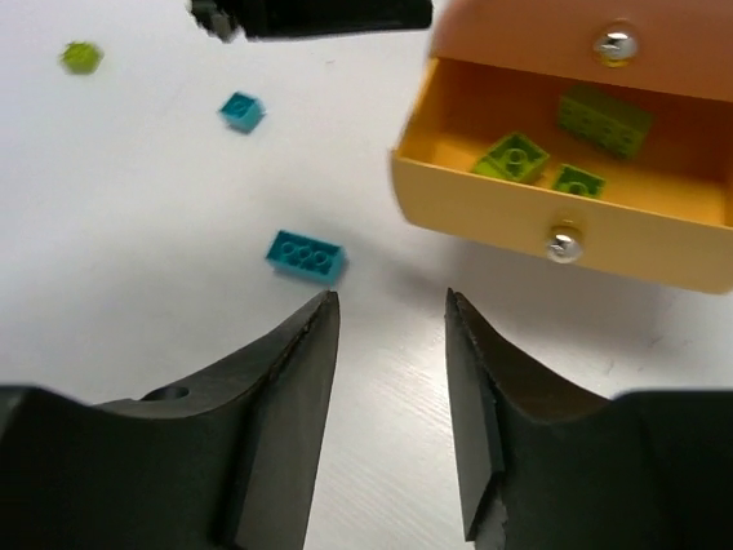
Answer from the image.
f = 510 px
[request] Suppose the cyan lego at pixel column 300, row 256 is to be moved into the round knob at pixel column 565, row 249's column of the photo. Is the needed shift toward the right?
[reply] Yes.
[request] Moving the round knob at pixel column 565, row 249 and the cyan lego at pixel column 300, row 256 only sideways so that one eclipses the other as seen from the camera, which gets eclipsed, the round knob at pixel column 565, row 249 or the cyan lego at pixel column 300, row 256?
[reply] The cyan lego.
[request] One person says the cyan lego at pixel column 300, row 256 is left of the round knob at pixel column 565, row 249 in the camera view; another says right. Which word did the mistaken person use: right or left?
[reply] Right.
[request] First claim: the round knob at pixel column 565, row 249 is nearer the camera than the cyan lego at pixel column 300, row 256. Second claim: the cyan lego at pixel column 300, row 256 is nearer the camera than the round knob at pixel column 565, row 249. Which is false, the first claim or the second claim?
[reply] The second claim.
[request] Suppose you stand behind the camera facing the same way. Which shoulder, right or left, is the shiny metal knob at pixel column 614, row 47 farther from?
[reply] Left.
[request] Which side edge, right or left, would the shiny metal knob at pixel column 614, row 47 leave the frame through if it took the longest horizontal path out?
[reply] Left.
